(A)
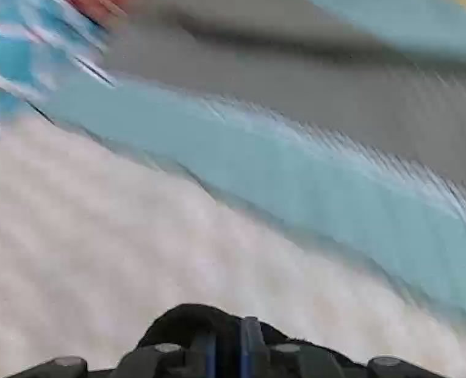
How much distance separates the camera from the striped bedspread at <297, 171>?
The striped bedspread at <297, 171> sits about 34.1 cm away.
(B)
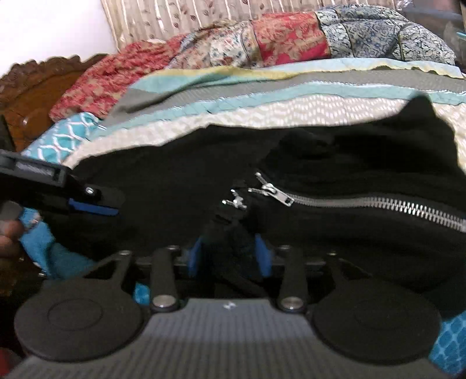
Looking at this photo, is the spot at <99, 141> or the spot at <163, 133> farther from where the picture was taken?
The spot at <99, 141> is farther.
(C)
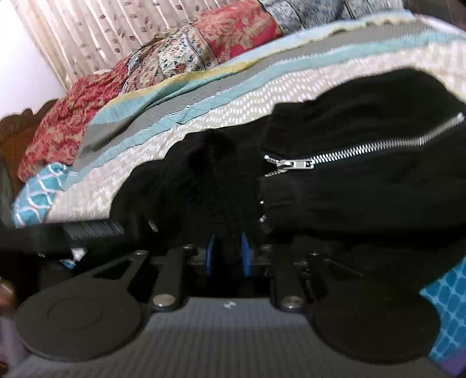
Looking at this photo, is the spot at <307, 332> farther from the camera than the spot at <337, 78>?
no
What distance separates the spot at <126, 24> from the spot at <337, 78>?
approx 128.8 cm
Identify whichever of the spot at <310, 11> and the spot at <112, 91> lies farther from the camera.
The spot at <112, 91> is farther.
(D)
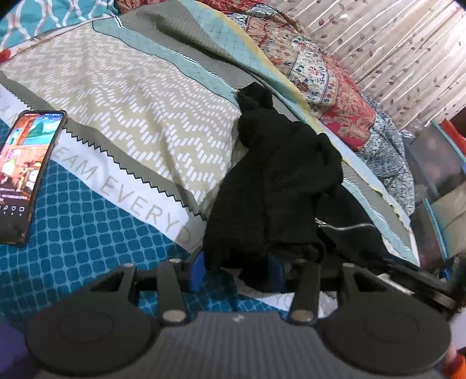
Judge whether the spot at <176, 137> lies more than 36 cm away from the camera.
no
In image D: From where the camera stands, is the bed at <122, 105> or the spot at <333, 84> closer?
It's the bed at <122, 105>.
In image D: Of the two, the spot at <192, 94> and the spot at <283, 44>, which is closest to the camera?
The spot at <192, 94> sits closer.
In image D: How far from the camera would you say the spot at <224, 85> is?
It's roughly 41.8 cm from the lens.
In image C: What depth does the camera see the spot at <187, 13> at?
It's 90.5 cm away.
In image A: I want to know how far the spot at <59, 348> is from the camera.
The depth is 27.6 cm.
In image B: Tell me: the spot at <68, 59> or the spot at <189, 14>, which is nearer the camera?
The spot at <68, 59>, I think.
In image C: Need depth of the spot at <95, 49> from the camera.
Its depth is about 98.4 cm.
